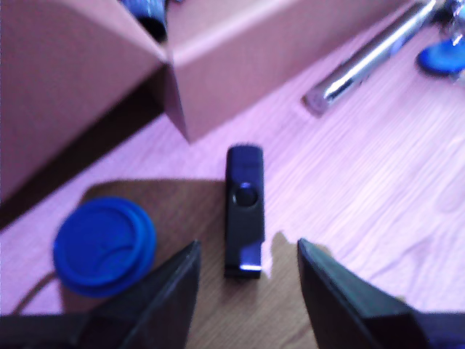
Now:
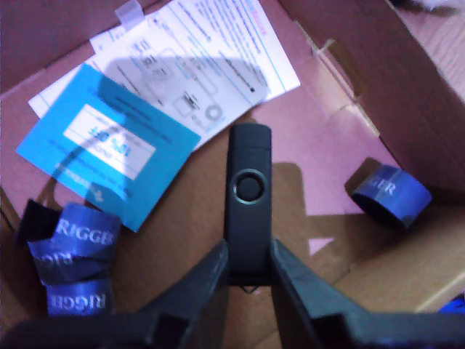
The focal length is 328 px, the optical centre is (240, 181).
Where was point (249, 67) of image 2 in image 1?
out of view
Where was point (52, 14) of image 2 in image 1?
out of view
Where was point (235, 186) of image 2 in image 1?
moved
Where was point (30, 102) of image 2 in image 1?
out of view
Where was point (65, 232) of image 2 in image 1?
out of view
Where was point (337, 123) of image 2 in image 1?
out of view
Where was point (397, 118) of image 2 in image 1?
out of view
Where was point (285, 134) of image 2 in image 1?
out of view
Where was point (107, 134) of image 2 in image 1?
out of view
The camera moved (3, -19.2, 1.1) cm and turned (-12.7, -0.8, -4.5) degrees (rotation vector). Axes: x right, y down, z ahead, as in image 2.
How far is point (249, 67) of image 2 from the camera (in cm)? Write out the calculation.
Match in image 1: out of view, so can't triangulate
Depth ≈ 19.4 cm
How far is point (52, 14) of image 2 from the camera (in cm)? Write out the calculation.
Match in image 1: out of view, so can't triangulate
Depth ≈ 16.1 cm
